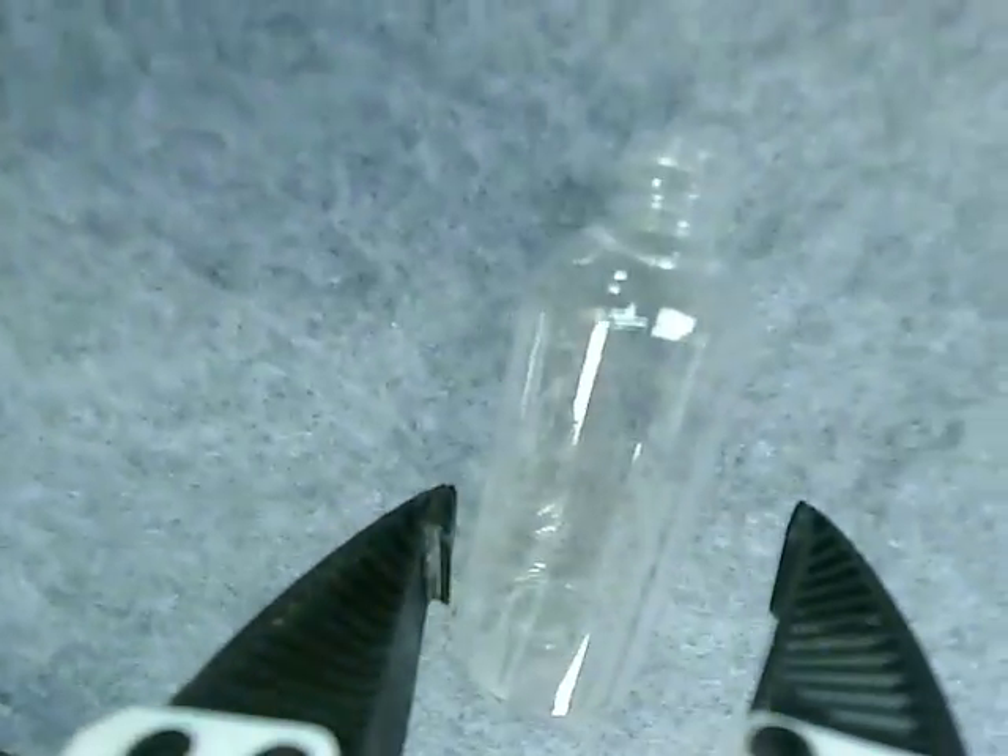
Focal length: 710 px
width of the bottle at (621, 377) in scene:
4.9 centimetres
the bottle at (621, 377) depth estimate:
15.2 centimetres
